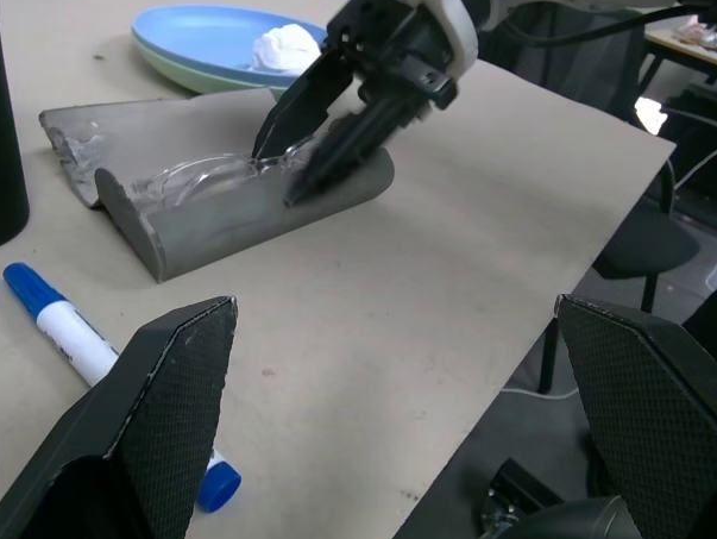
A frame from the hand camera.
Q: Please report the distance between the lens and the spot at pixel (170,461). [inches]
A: 2.6 inches.
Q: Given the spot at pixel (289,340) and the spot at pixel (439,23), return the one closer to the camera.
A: The spot at pixel (289,340).
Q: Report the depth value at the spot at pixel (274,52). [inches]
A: 14.1 inches.
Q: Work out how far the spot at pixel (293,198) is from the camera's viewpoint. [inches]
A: 8.1 inches.
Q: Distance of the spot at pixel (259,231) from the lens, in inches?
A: 7.8 inches.
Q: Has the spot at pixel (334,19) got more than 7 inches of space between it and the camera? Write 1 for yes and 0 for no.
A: 1
